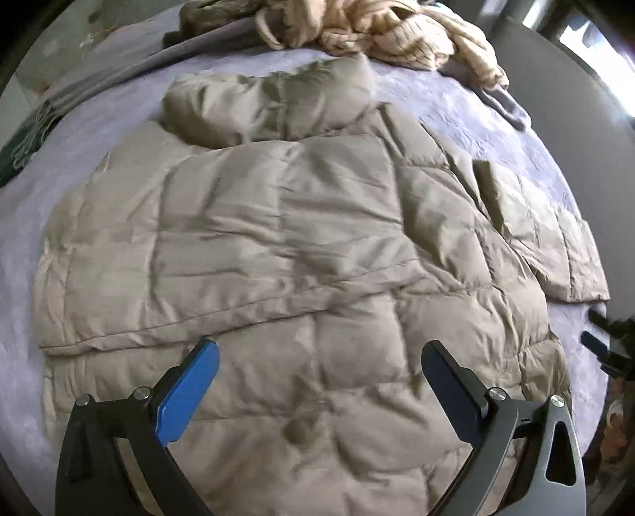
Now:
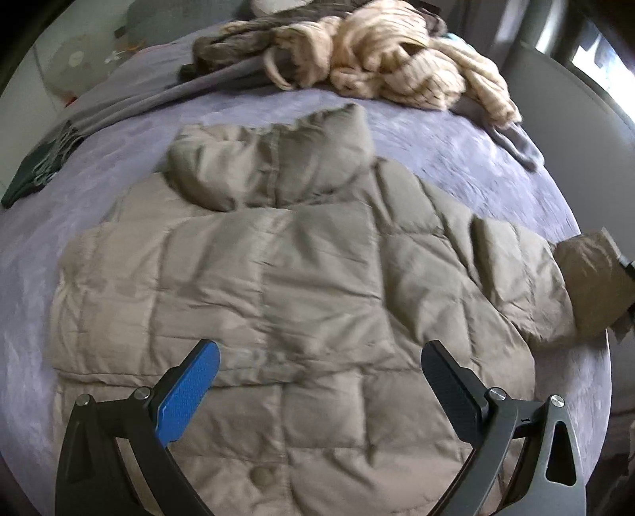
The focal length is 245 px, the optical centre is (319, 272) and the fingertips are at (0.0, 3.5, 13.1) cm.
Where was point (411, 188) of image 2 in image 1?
[416, 127]
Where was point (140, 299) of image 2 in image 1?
[138, 242]
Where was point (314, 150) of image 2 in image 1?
[323, 88]
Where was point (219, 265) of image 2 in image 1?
[231, 193]
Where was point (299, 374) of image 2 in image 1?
[333, 298]
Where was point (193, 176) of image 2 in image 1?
[195, 115]
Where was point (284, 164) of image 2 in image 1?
[292, 101]
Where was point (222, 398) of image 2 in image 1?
[244, 339]
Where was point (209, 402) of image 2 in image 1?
[230, 346]
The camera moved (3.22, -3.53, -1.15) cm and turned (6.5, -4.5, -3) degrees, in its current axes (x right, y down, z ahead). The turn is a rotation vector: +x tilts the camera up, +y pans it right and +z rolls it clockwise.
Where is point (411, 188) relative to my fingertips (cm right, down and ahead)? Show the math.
Same point in image 1: (416, 127)
Lens distortion: too large to triangulate
Estimated depth ≈ 23.0 cm
Right of the camera ≈ 9.5 cm
Down from the camera ≈ -8.7 cm
Offset = (right, down, depth) - fingertips = (9.5, -8.7, 23.0) - (0.0, 3.5, 13.1) = (9.5, -12.2, 9.9) cm
If I closed now, would that point be between the fingertips? no
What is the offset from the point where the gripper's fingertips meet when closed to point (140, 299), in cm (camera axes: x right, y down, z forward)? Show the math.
Same point in image 1: (138, 242)
Lens distortion: too large to triangulate
Estimated depth ≈ 17.0 cm
Right of the camera ≈ -15.5 cm
Down from the camera ≈ 2.3 cm
Offset = (right, down, depth) - fingertips = (-15.5, 2.3, 17.0) - (0.0, 3.5, 13.1) = (-15.5, -1.2, 3.9) cm
If I closed now, would that point be between the fingertips? no
